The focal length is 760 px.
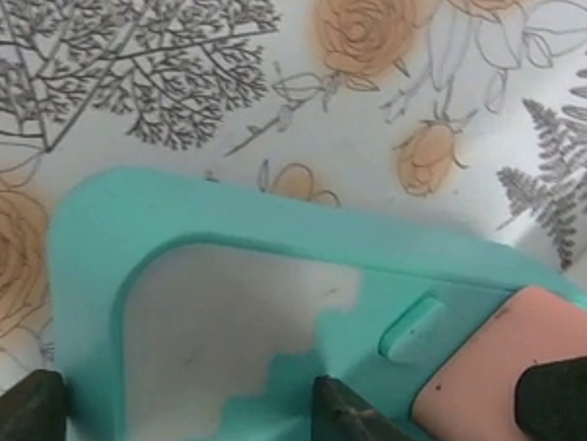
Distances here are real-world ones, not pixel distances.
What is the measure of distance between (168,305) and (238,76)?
2.74 inches

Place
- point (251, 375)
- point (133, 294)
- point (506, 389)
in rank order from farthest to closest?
point (506, 389), point (251, 375), point (133, 294)

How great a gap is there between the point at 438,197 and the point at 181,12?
0.085 meters

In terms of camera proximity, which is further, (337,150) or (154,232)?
(337,150)

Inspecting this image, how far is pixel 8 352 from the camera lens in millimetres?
160

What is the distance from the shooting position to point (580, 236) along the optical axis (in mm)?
239

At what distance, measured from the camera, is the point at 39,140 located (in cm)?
15.3

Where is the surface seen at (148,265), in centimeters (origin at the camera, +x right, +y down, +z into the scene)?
(-2.2, 0.7, 11.5)

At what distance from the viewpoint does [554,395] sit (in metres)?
0.148

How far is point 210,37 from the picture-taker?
0.548 feet

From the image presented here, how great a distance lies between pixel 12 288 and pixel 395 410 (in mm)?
86

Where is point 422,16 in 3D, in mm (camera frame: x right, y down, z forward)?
(30, -48, 192)

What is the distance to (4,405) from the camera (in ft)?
0.378

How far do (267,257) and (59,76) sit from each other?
0.061 meters

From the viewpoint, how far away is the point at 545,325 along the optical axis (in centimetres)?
16.3

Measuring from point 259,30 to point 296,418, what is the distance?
8.4 centimetres

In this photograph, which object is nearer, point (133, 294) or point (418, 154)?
point (133, 294)

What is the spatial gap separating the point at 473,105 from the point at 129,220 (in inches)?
4.41

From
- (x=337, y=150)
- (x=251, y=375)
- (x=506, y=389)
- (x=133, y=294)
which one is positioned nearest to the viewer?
(x=133, y=294)

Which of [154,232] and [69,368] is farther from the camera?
[69,368]

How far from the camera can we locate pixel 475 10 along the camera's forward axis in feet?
0.655

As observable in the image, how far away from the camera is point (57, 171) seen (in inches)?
6.17

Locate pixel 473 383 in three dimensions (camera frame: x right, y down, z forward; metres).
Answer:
(0.037, 0.034, 0.162)
